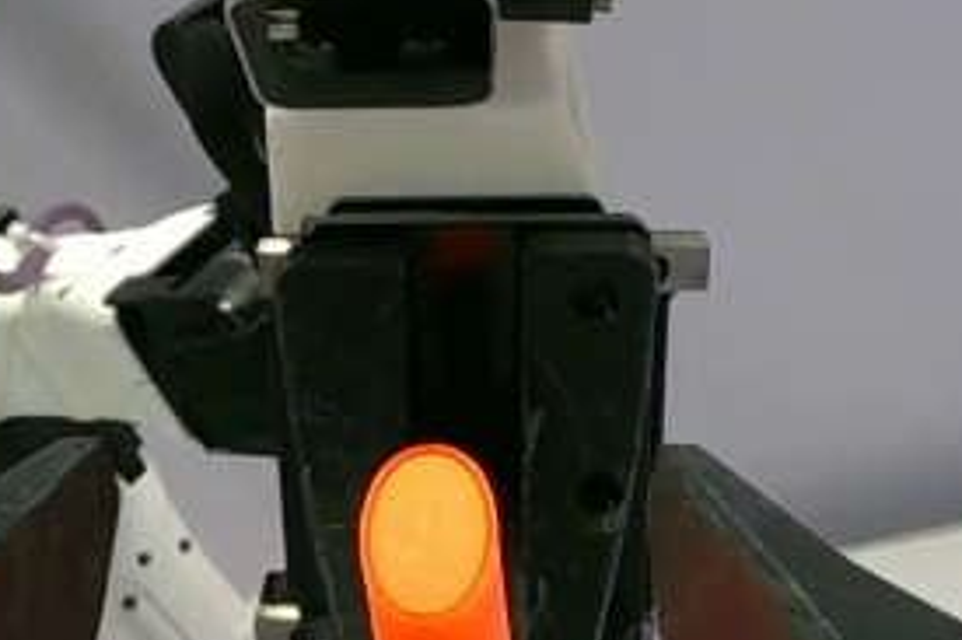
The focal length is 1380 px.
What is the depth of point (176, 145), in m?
0.755
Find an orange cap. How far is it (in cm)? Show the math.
Position in the image: (435, 568)
Edges: (375, 629), (504, 615)
Size in pixels = sqrt((504 - 375)**2 + (629 - 615)**2) = 130 px
True size ~ 1.5 cm
Distance = focal length * true size / size in pixels = 1380 * 1.5 / 130 = 15.9 cm
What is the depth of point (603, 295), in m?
0.226
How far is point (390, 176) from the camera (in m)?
0.241
